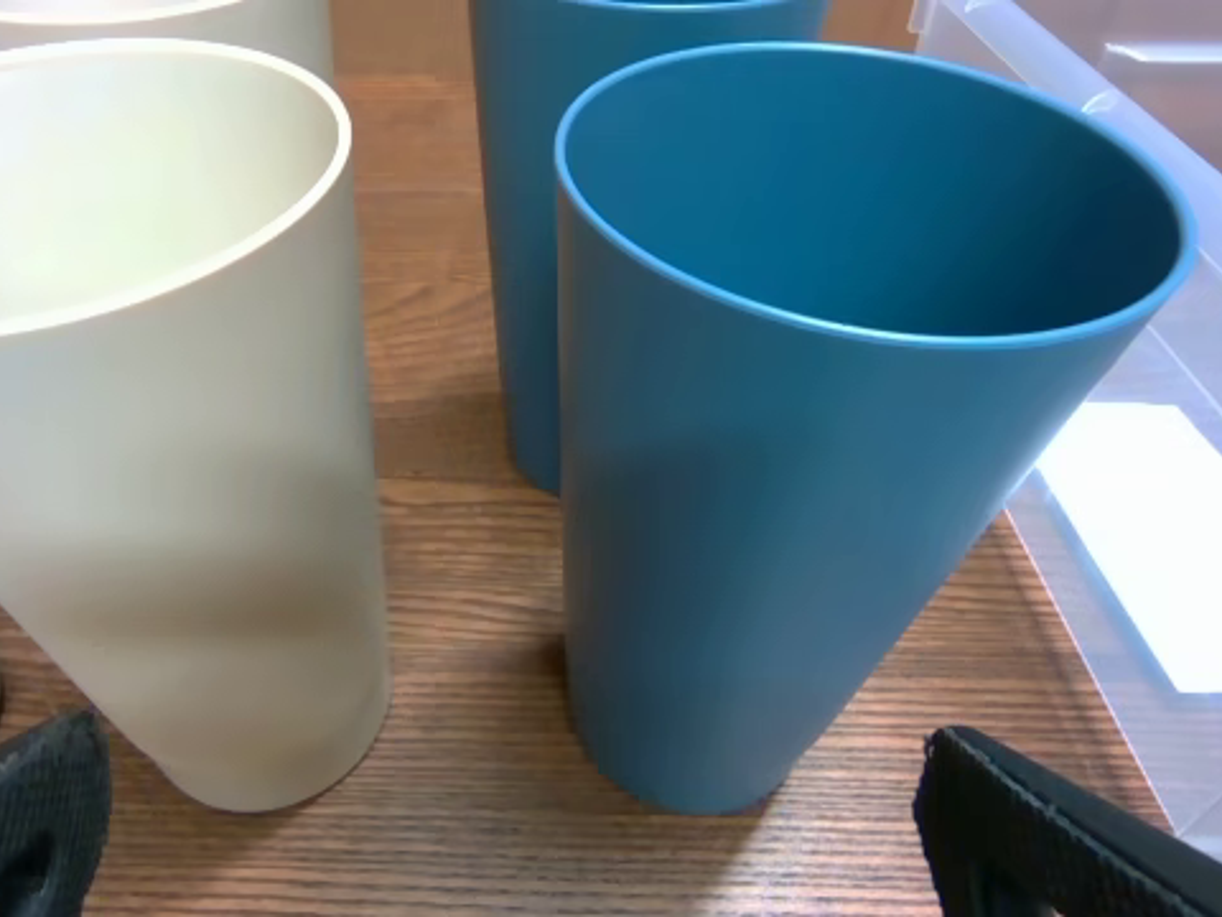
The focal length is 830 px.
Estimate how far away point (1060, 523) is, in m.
0.253
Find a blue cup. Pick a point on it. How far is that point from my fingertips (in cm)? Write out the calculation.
Where the fingertips would meet: pixel (513, 754), depth ≈ 9.5 cm
Blue cup: pixel (877, 253), depth ≈ 16.9 cm
Forward = object depth - fingertip depth = 16.9 - 9.5 = 7.4 cm
Right of the fingertips ≈ 7.4 cm
Down from the fingertips ≈ -7.6 cm
Distance = sqrt(forward^2 + right^2 + down^2) = sqrt(7.4^2 + 7.4^2 + (-7.6)^2) = 12.9 cm
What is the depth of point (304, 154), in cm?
15.0
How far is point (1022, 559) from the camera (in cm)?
27.5
